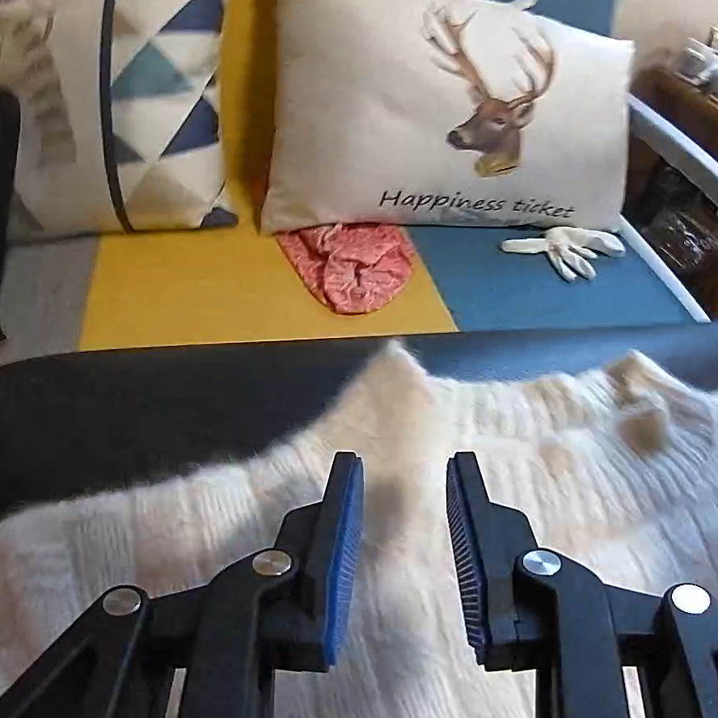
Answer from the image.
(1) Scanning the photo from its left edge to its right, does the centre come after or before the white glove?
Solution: before
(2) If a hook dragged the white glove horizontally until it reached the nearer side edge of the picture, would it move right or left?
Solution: right
